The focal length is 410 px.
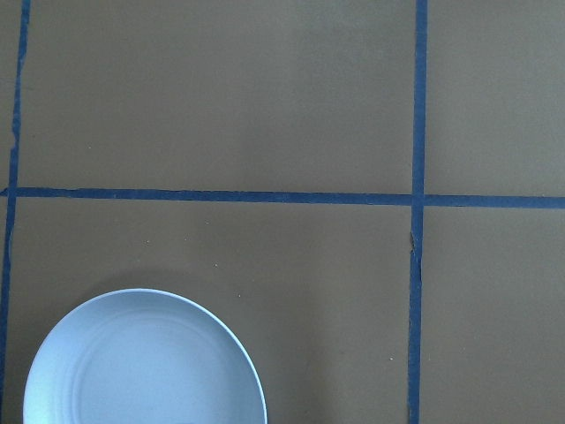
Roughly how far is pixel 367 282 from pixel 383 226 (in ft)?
0.174

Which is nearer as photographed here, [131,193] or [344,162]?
[344,162]

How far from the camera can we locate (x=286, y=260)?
1.258 ft

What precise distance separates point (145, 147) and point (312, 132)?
16.7cm

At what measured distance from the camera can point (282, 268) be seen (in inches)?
15.10

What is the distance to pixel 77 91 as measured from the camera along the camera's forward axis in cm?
41.7

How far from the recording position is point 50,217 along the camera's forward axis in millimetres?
415

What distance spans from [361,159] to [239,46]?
0.162 m

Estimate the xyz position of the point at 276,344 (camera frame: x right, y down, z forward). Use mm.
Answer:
(-6, 125, 381)

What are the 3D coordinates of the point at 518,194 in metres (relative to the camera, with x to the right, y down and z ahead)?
(0.208, -0.014, 0.360)

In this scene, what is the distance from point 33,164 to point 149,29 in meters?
0.182

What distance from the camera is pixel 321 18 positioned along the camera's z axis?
389 mm

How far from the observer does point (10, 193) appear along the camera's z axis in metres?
0.421

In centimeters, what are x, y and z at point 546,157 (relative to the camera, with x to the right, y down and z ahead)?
(23.2, -4.7, 35.9)

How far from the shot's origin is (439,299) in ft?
1.197

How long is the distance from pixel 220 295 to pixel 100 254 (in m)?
0.129

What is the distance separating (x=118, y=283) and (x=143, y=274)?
27mm

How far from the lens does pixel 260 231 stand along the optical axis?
15.26 inches

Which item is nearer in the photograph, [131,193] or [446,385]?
[446,385]

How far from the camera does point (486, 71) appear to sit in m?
0.368

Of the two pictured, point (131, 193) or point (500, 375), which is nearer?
point (500, 375)
